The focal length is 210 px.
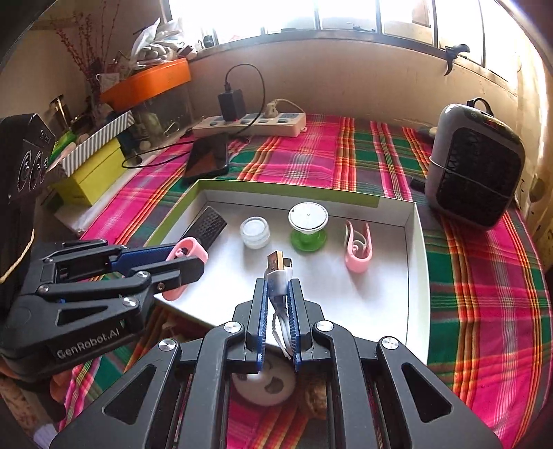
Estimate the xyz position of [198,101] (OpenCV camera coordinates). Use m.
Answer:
(-0.229, -0.393, 0.521)

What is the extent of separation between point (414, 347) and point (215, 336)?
0.417 feet

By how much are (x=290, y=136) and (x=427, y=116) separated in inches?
13.69

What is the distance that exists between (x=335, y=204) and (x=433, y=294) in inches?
5.06

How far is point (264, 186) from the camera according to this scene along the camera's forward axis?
216 millimetres

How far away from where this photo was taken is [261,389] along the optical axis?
0.107 metres

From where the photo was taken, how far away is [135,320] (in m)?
0.073

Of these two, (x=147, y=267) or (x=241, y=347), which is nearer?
(x=241, y=347)

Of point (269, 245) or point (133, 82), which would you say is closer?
point (269, 245)

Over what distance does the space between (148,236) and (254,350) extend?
0.232 metres

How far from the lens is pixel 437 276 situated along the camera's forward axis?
0.153 meters

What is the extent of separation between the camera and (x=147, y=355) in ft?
0.186

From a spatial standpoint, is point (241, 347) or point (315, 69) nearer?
point (241, 347)

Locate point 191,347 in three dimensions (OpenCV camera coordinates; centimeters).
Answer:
(-3.3, 4.5, 7.0)

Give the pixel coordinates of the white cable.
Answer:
(278, 286)

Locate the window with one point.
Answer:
(345,13)

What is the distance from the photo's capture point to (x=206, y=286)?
0.182m

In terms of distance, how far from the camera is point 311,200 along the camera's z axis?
0.687 ft

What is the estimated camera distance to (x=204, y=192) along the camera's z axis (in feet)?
0.826
